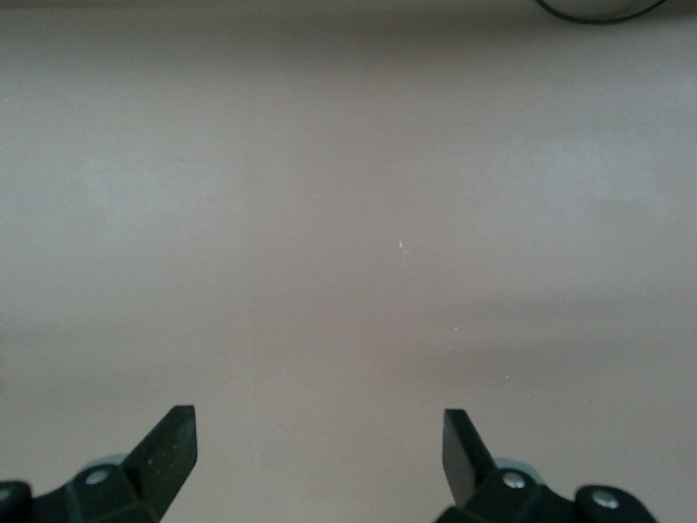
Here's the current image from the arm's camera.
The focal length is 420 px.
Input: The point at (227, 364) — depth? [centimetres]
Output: 57.1cm
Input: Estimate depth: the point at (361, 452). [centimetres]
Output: 58.8cm
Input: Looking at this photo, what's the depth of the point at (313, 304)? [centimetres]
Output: 56.8cm
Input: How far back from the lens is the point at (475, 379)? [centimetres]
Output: 58.4cm
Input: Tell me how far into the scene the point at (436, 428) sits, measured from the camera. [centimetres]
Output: 58.8cm
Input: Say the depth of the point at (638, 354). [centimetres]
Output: 58.9cm
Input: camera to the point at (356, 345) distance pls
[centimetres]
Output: 57.5cm
